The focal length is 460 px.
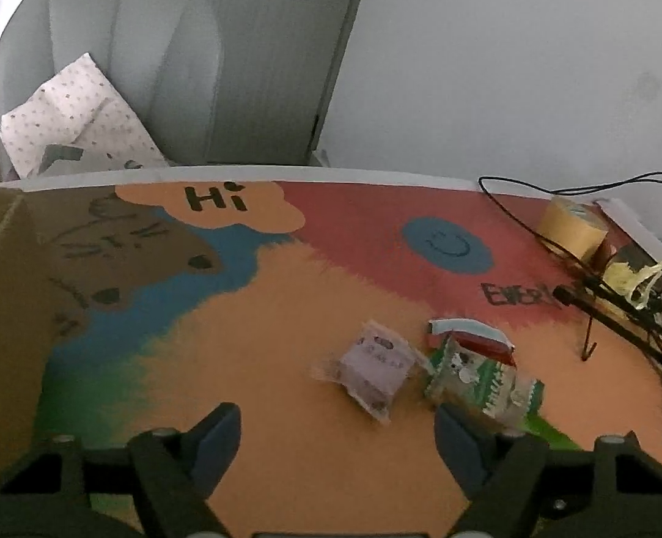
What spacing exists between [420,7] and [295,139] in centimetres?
88.8

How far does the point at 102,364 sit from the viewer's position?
0.23 metres

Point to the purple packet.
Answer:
(374,368)

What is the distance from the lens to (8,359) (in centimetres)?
14.7

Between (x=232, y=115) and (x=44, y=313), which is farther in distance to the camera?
(x=232, y=115)

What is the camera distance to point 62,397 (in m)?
0.21

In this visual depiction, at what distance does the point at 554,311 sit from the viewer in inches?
15.54

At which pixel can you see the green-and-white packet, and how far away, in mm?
[478, 380], 265 mm

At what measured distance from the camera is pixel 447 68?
1.26 meters

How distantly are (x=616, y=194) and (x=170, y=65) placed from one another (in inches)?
37.04

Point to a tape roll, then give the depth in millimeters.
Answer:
[573, 224], 469 millimeters

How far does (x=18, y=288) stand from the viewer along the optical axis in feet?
0.53

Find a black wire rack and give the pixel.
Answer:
[643, 316]

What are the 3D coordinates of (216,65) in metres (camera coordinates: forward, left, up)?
(0.808, 0.223, 0.400)

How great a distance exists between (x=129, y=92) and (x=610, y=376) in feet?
3.09

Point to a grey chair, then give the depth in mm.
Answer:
(112, 71), 802 mm

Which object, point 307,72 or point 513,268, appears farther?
point 307,72

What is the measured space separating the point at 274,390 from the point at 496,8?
122.5 centimetres

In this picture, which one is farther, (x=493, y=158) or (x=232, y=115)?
(x=232, y=115)

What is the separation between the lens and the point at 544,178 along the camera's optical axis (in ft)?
3.22

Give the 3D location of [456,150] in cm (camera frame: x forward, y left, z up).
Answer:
(126.0, -36.0, 34.8)

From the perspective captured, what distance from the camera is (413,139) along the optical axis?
4.728 ft
